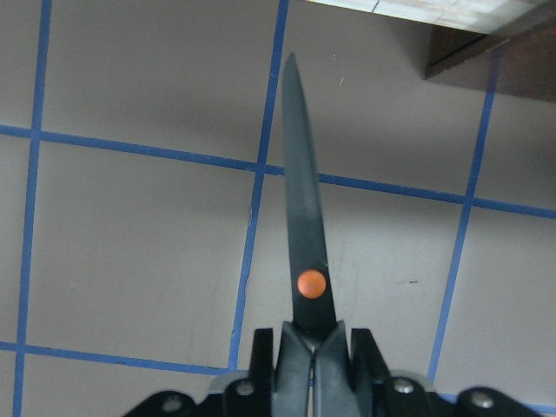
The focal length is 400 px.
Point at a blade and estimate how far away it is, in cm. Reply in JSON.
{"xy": [314, 313], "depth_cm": 14.7}
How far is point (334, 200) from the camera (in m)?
0.450
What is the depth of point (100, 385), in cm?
46.6
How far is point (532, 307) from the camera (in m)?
0.481
